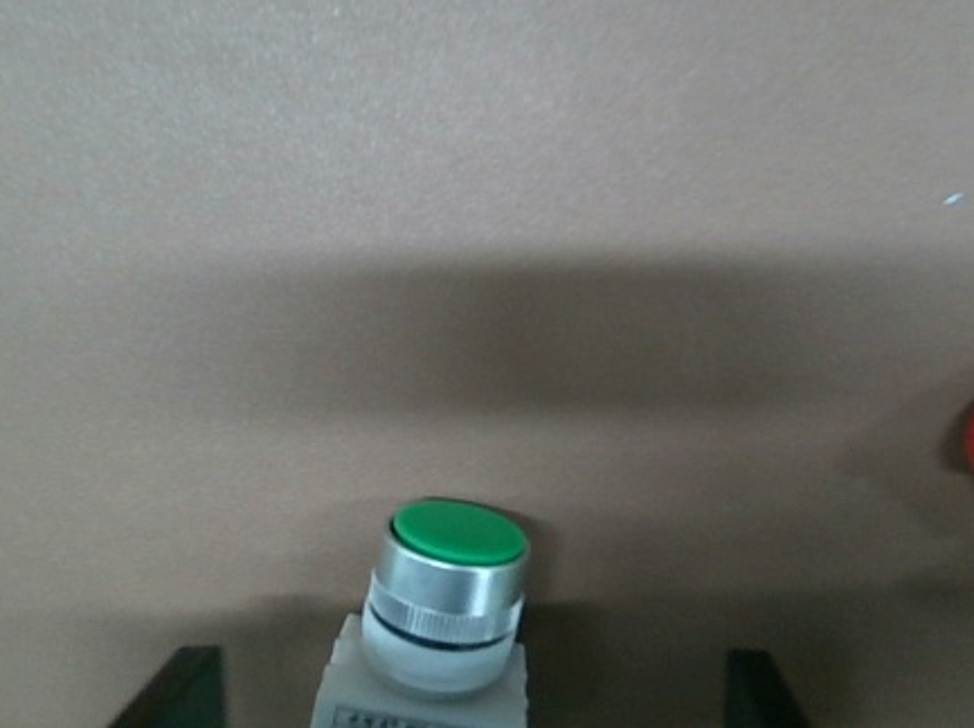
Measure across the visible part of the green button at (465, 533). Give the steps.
True size ≈ 2.5 cm
Endpoints: (394, 522), (524, 543)
Size in pixels = sqrt((524 - 394)^2 + (543 - 522)^2) = 132 px
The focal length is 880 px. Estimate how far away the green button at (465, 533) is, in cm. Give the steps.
Distance from the camera = focal length * true size / size in pixels = 880 * 2.5 / 132 = 16.7 cm
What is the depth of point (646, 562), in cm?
17.5
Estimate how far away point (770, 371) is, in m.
0.168
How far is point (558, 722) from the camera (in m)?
0.181
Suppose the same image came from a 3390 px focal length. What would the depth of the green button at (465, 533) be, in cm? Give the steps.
Distance from the camera = focal length * true size / size in pixels = 3390 * 2.5 / 132 = 64.2 cm
